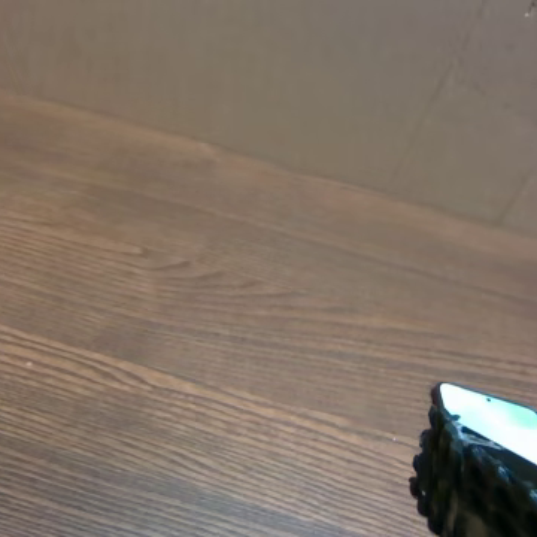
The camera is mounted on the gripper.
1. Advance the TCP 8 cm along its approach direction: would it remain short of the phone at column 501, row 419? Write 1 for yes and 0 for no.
1
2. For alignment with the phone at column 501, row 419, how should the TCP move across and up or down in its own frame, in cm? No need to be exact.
right: 21, down: 16
